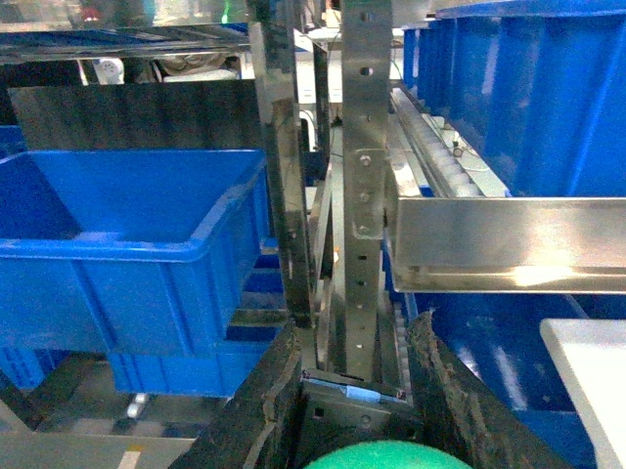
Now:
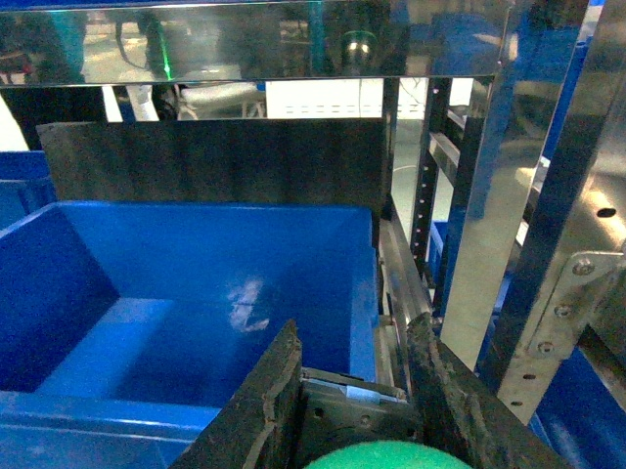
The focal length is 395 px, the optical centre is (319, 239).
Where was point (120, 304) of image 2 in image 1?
[81, 236]
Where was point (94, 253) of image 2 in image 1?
[59, 194]
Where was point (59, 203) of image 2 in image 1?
[28, 152]
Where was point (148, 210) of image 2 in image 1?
[99, 156]
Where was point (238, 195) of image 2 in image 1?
[169, 143]
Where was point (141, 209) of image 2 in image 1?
[93, 155]
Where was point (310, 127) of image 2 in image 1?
[219, 86]
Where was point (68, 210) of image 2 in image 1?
[36, 158]
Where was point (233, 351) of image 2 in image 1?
hidden
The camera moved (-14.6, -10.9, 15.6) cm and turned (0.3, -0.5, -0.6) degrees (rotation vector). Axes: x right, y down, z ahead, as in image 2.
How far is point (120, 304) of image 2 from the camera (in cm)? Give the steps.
In image 1: (81, 236)
Lens distortion: small
Corrected for the turn = (81, 236) rotated by (-0.3, 0.5, 0.6) degrees = (86, 236)
Disparity in y = 236 − 304 = -68 px
Pixels from centre = 236 − 239 = -3 px
Depth = (focal length × move down − pixels from centre × move ahead) / disparity = (395 × (-10.9) − (-3) × 15.6) / (-68) = (-4305.5 − (-46.8)) / (-68) = -4258.7 / (-68) = 62.6 cm
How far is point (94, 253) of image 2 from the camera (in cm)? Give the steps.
In image 1: (59, 194)
Lens distortion: small
Corrected for the turn = (59, 194) rotated by (-0.3, 0.5, 0.6) degrees = (65, 194)
Disparity in y = 194 − 253 = -59 px
Pixels from centre = 194 − 239 = -45 px
Depth = (focal length × move down − pixels from centre × move ahead) / disparity = (395 × (-10.9) − (-45) × 15.6) / (-59) = (-4305.5 − (-702)) / (-59) = -3603.5 / (-59) = 61.1 cm
